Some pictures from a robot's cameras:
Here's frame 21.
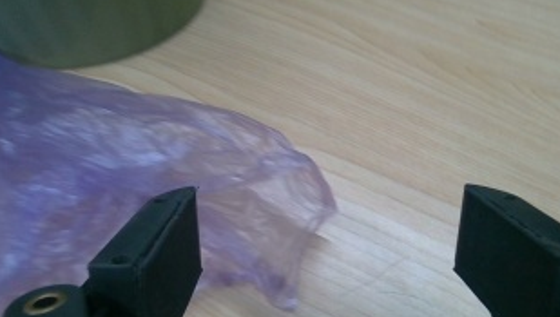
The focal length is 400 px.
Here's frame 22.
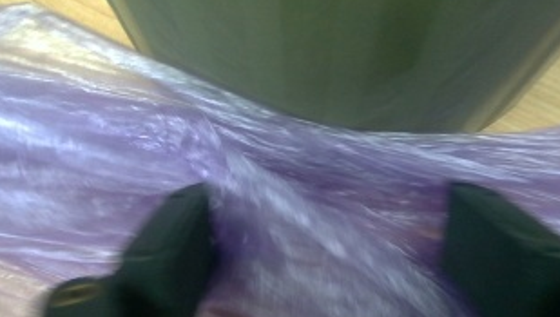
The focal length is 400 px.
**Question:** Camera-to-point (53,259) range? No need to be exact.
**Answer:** 9 cm

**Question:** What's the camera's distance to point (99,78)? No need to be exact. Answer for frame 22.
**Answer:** 12 cm

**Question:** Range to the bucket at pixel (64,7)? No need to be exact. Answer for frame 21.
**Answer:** 22 cm

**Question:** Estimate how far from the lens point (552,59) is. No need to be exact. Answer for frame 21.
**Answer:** 25 cm

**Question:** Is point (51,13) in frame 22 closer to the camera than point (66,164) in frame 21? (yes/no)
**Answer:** yes

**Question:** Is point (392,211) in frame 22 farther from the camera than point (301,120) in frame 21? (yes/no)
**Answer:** no

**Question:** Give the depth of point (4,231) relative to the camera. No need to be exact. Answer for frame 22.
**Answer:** 9 cm

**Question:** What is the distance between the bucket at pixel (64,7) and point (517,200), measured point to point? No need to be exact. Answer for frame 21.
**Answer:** 23 cm

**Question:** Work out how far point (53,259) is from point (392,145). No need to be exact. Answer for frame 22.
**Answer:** 8 cm

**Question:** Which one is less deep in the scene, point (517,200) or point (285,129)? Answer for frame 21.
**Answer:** point (517,200)

